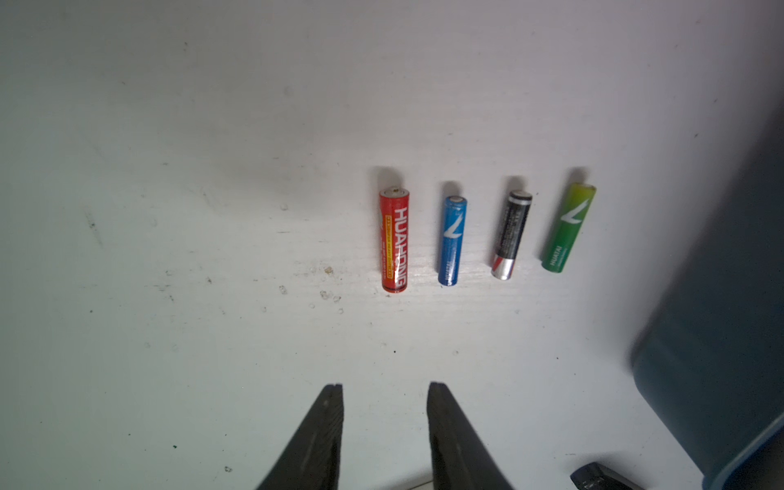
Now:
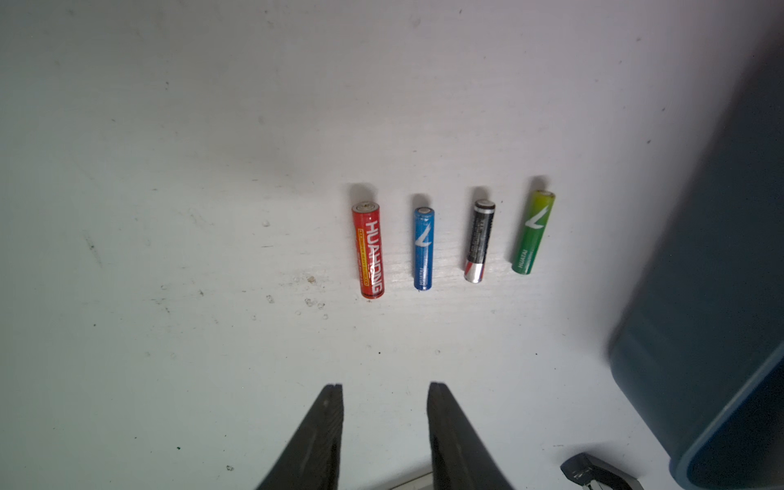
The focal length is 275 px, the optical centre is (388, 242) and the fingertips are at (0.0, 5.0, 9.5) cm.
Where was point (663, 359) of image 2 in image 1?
[700, 368]
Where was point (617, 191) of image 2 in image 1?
[658, 188]
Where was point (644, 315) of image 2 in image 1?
[676, 321]
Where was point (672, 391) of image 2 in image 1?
[710, 402]
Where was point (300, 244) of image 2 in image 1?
[319, 231]
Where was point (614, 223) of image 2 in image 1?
[652, 222]
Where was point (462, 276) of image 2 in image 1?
[489, 273]
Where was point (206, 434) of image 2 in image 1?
[205, 433]
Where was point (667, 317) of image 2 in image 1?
[705, 323]
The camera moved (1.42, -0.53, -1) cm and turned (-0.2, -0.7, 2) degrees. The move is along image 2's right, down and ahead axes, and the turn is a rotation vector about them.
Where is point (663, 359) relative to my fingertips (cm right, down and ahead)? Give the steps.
Same point in image 1: (700, 368)
Lens distortion: small
Without the rotation = (700, 368) rotated by (0.2, 0.7, -2) degrees = (712, 357)
Parallax in x = 712 − 663 = 49 px
Pixels from centre = 712 − 388 = 324 px
Depth = (focal length × move right − pixels from centre × move ahead) / parallax = (275 × 1.42 − 324 × (-1)) / 49 = (390.5 − (-324)) / 49 = 714.5 / 49 = 14.6 cm
Right of the camera ≈ 14.7 cm
Down from the camera ≈ 5.9 cm
From the fingertips = (right, down, depth) − fingertips = (14.7, 5.9, 14.6) − (0.0, 5.0, 9.5) = (14.7, 0.9, 5.1) cm
If I closed now, would that point be between the fingertips? no
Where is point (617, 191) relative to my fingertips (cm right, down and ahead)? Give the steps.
Same point in image 1: (658, 188)
Lens distortion: small
Without the rotation = (658, 188) rotated by (0.2, 0.7, -2) degrees = (663, 177)
Parallax in x = 663 − 617 = 46 px
Pixels from centre = 663 − 388 = 275 px
Depth = (focal length × move right − pixels from centre × move ahead) / parallax = (275 × 1.42 − 275 × (-1)) / 46 = (390.5 − (-275)) / 46 = 665.5 / 46 = 14.5 cm
Right of the camera ≈ 12.1 cm
Down from the camera ≈ -2.5 cm
From the fingertips = (right, down, depth) − fingertips = (12.1, -2.5, 14.5) − (0.0, 5.0, 9.5) = (12.1, -7.5, 5.0) cm
If I closed now, would that point be between the fingertips? no
